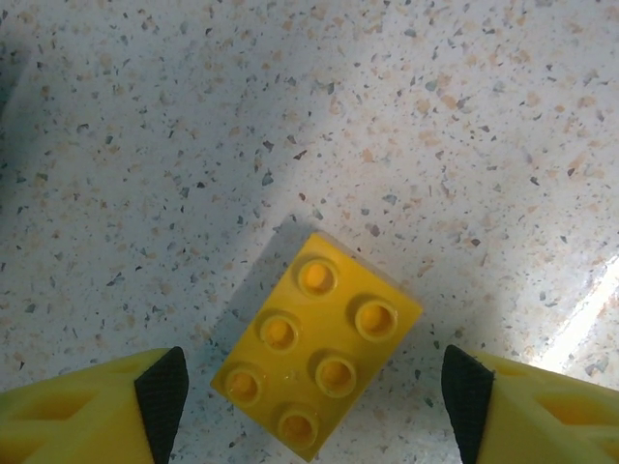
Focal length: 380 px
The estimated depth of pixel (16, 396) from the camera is 6.6 centimetres.
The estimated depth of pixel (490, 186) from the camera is 10.1 centimetres.
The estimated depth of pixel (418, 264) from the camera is 10.4 centimetres.
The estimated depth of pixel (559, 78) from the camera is 9.7 centimetres.
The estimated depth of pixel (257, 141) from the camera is 11.2 centimetres.
